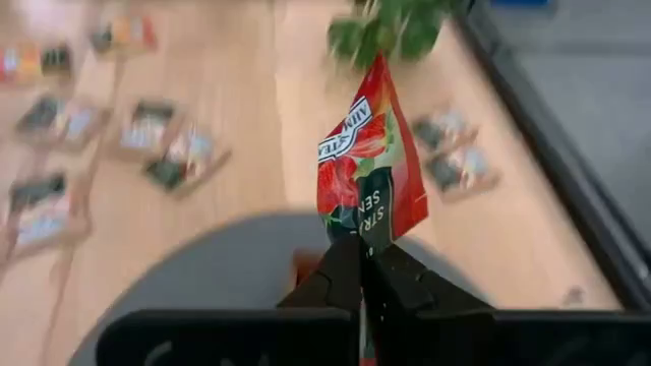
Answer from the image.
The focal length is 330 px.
Operator: The surface at (48, 81) from the surface at (242, 205), distance in centimeters?
Robot: 29.1 cm.
Operator: Guess how far the surface at (174, 237) is from the lens. Report lengths in centimeters.
Robot: 29.9 cm.
Operator: What's the spatial distance between the surface at (212, 283) and the red tea sachet near (370, 153) in centimeters?
Robot: 22.8 cm.
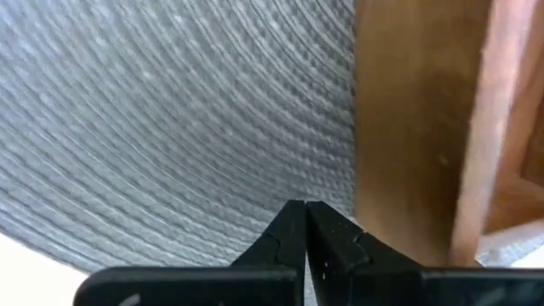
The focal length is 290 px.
Operator: The surface at (540, 208) from the grey mat near (168, 112), distance in centimeters?
Robot: 15.8 cm.
Operator: Guess how far the grey mat near (168, 112) is from the lens. Report lengths in centimeters.
Robot: 9.0 cm.
Operator: What's the spatial distance between the tray near (409, 112) and the surface at (252, 50) in centimeters?
Robot: 4.9 cm.
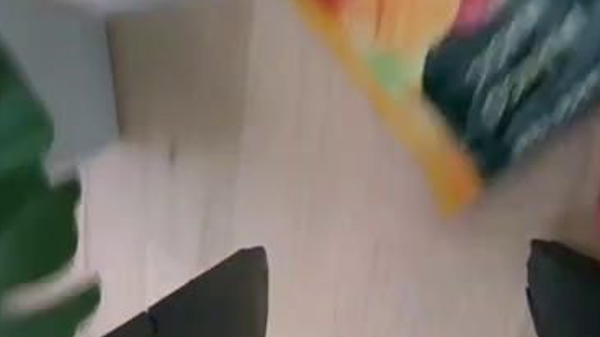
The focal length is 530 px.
Operator: The orange-yellow sachet near (514, 20) from the surface at (406, 76), distance in centimeters?
Robot: 2.5 cm.
Operator: Guess how far the surface at (406, 76) is from the lens. Report lengths in centimeters.
Robot: 11.3 cm.
Operator: What's the spatial distance between the surface at (228, 252) and the surface at (538, 184) in centimeters?
Robot: 9.5 cm.
